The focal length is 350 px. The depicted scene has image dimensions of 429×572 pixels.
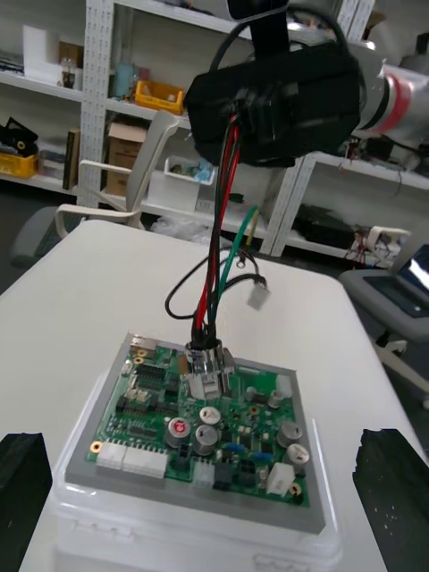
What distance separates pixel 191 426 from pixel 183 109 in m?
2.645

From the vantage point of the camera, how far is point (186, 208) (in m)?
2.698

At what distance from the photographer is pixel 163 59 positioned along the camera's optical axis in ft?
8.435

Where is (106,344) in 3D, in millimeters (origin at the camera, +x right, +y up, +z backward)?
(-168, -97, -564)

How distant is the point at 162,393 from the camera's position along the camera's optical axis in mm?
328

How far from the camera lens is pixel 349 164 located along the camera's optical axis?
2395mm

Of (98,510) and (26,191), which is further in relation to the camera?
(26,191)

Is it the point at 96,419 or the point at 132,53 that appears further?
the point at 132,53

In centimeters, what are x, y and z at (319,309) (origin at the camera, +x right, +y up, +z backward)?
(25.4, -5.9, -82.5)

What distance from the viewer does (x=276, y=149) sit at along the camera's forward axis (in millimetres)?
252

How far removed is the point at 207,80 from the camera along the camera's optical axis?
24.3 centimetres

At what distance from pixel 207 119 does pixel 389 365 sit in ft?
6.025

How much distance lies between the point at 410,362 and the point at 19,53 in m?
3.297

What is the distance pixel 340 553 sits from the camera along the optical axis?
27.8 centimetres

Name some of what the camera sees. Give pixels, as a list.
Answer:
- harness [215,269]

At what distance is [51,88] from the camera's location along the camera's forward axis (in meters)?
2.268

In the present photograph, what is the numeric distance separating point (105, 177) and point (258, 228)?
124.4 centimetres
